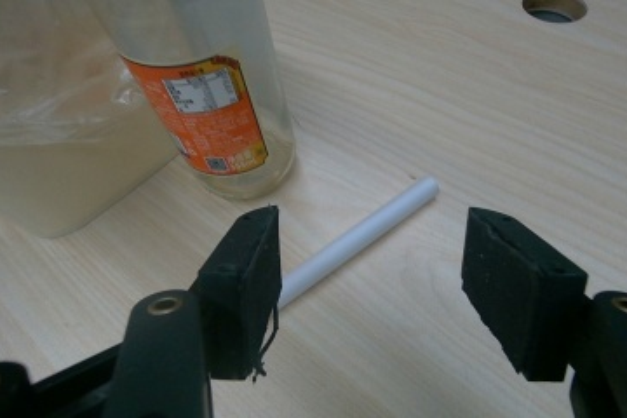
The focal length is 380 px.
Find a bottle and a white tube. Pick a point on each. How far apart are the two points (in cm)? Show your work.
Bottle: pixel (194, 44), depth ≈ 14.3 cm
White tube: pixel (410, 201), depth ≈ 20.5 cm
Difference across the image ≈ 11.0 cm
Depth difference = 20.5 - 14.3 = 6.2 cm
Straight-line distance = √(difference across the image² + depth difference²) = √(11.0² + 6.2²) = 12.6 cm
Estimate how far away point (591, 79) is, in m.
0.260
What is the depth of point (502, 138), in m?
0.236
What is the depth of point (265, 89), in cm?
17.8
